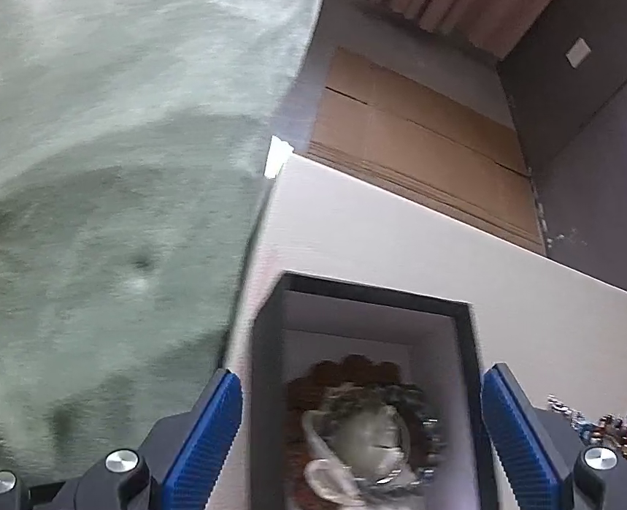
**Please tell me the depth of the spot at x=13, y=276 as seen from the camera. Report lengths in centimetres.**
The camera is separated from the spot at x=13, y=276 by 20.5 cm.

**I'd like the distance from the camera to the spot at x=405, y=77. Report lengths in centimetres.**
The z-distance from the camera to the spot at x=405, y=77 is 134.1 cm.

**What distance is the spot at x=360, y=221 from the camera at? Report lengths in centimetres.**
The spot at x=360, y=221 lies at roughly 31.5 cm from the camera.

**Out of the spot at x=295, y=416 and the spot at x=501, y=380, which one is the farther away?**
Given the spot at x=295, y=416 and the spot at x=501, y=380, the farther one from the lens is the spot at x=295, y=416.

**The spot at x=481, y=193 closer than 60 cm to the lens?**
no

